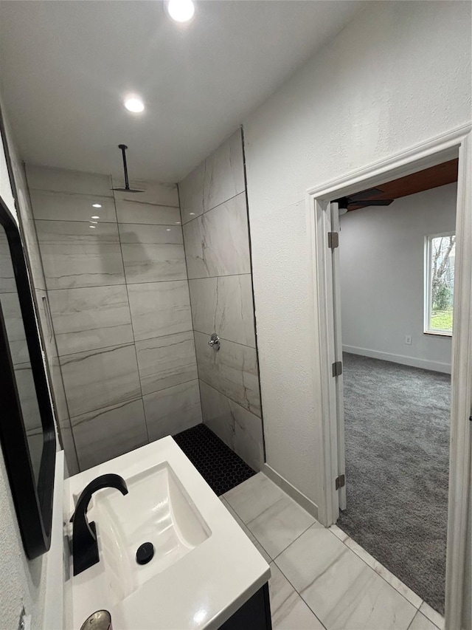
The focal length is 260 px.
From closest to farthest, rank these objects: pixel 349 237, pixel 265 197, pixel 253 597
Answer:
1. pixel 253 597
2. pixel 265 197
3. pixel 349 237

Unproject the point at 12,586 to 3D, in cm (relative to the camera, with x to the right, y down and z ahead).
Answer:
(-31, 37, 36)

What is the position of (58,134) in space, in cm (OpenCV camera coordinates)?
(-113, -114, 168)

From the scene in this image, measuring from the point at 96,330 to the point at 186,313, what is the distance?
866 millimetres

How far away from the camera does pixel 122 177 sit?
93.7 inches

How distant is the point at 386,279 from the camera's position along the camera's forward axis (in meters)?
4.27

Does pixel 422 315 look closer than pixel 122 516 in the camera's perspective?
No

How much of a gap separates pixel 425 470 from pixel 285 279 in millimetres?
1922

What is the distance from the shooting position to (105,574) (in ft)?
2.59

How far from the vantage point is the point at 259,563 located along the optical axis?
0.78m

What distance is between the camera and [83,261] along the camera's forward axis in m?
2.23

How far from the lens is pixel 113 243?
2355mm

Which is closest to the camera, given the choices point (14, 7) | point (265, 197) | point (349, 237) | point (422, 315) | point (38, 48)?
point (14, 7)

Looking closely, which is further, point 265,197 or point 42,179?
point 42,179

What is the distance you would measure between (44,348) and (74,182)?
5.12ft

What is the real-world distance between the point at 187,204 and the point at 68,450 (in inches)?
91.7

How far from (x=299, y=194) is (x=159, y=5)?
927 mm

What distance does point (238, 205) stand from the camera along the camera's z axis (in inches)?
74.7

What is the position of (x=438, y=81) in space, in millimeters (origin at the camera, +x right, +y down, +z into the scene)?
(713, -820, 933)

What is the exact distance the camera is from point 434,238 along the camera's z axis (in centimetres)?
376

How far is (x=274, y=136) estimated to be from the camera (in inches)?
60.8

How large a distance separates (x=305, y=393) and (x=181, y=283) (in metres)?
1.69
